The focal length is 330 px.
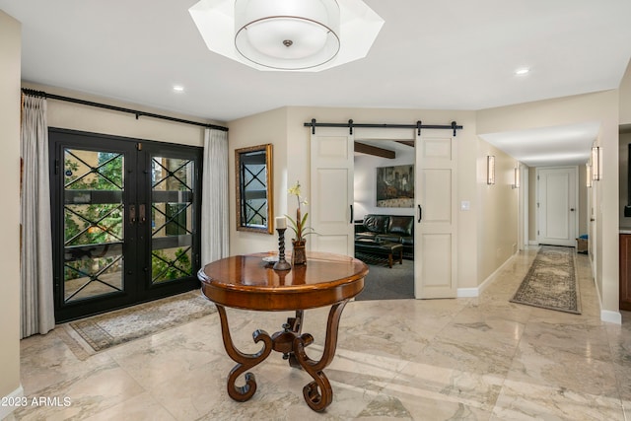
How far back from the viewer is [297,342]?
2119mm

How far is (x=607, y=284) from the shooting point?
128 inches

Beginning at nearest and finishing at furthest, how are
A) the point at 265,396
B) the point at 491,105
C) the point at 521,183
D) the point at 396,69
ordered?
the point at 265,396 → the point at 396,69 → the point at 491,105 → the point at 521,183

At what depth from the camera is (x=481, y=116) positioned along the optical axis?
3.99m

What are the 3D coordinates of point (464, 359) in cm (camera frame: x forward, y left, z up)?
(250, -115, -114)

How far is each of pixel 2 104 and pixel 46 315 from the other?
2.05m

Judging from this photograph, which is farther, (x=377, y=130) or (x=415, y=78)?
(x=377, y=130)

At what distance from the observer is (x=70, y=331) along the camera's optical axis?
3.06 meters

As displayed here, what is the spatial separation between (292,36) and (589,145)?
17.1 feet

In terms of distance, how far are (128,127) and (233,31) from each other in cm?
212

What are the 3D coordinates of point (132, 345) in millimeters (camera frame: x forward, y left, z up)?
(2760, 1553, -1147)

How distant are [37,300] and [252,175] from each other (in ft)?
8.27

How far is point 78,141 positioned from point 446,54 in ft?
11.8

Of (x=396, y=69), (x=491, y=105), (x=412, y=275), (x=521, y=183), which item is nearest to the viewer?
(x=396, y=69)

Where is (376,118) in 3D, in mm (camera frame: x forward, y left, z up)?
(3943, -736, 1112)

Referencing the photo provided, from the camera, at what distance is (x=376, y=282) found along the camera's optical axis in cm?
473

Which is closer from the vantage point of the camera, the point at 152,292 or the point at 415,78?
the point at 415,78

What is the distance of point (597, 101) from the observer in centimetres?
331

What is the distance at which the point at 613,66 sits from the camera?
107 inches

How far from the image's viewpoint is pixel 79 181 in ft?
11.1

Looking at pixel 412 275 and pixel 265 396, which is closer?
pixel 265 396

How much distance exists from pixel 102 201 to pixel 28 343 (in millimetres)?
1457

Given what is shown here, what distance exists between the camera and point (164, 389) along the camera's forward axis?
2125 mm
